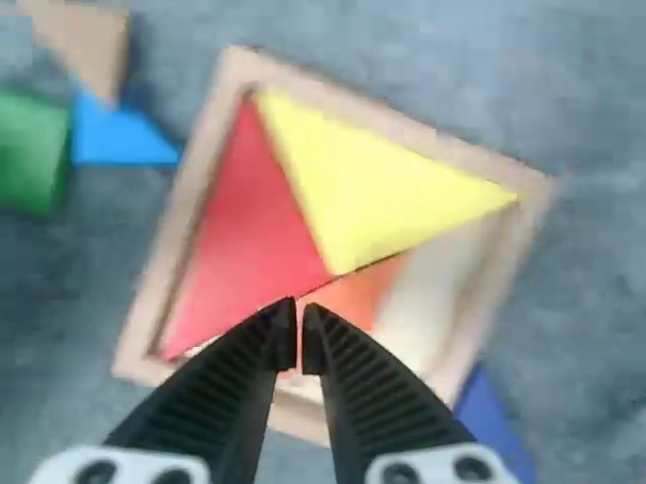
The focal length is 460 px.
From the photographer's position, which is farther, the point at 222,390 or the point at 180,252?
the point at 180,252

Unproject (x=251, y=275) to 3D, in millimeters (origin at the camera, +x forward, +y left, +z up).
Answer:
(171, 25, -15)

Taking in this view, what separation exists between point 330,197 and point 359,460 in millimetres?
101

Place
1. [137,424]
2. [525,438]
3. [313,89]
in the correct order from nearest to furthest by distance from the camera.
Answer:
[137,424], [313,89], [525,438]

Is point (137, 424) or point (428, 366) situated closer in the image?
point (137, 424)

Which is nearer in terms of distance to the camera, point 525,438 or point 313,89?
point 313,89

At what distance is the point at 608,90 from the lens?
16.0 centimetres

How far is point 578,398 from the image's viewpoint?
177 millimetres

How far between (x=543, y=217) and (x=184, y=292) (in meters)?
0.14

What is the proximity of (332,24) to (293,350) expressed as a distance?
112 millimetres

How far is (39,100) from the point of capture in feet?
0.55

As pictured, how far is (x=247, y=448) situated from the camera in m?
0.09

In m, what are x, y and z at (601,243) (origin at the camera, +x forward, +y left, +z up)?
(0.169, -0.104, -0.003)

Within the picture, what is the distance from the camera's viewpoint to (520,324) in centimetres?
17.5

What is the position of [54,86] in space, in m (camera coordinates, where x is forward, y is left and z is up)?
(0.175, 0.100, 0.057)

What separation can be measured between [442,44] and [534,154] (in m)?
0.05

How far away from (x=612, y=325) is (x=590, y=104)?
0.08 m

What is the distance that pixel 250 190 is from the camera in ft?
0.55

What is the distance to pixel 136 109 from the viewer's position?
0.17m

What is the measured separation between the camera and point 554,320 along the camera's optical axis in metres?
0.17

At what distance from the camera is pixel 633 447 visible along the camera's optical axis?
0.18 m

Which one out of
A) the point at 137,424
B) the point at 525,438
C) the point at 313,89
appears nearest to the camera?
the point at 137,424

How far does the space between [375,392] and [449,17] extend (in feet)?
0.42
